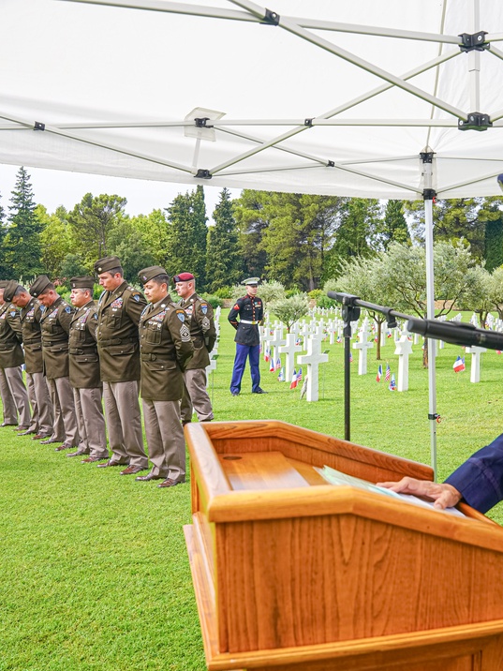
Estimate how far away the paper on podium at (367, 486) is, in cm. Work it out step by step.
Edges: (315, 467), (463, 516)
Actual size ≈ 35.4 cm
Apparent size = √((463 - 315)² + (516 - 467)²) = 156 px
Focal length ≈ 610 px
Distance = focal length × actual size / apparent size = 610 × 35.4 / 156 = 138.4 cm
